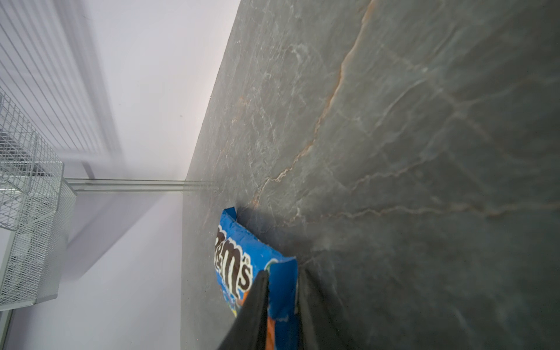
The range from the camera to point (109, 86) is thirty-four centimetres.
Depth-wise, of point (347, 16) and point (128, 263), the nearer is point (347, 16).
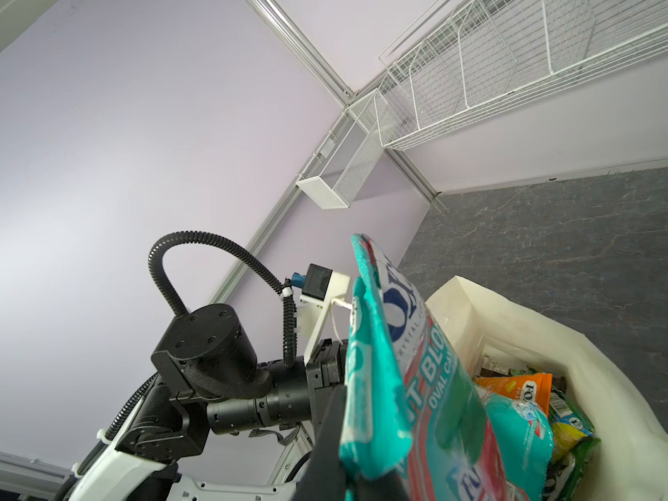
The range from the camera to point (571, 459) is twenty-seven centimetres.
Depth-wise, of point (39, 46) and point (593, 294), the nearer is point (593, 294).
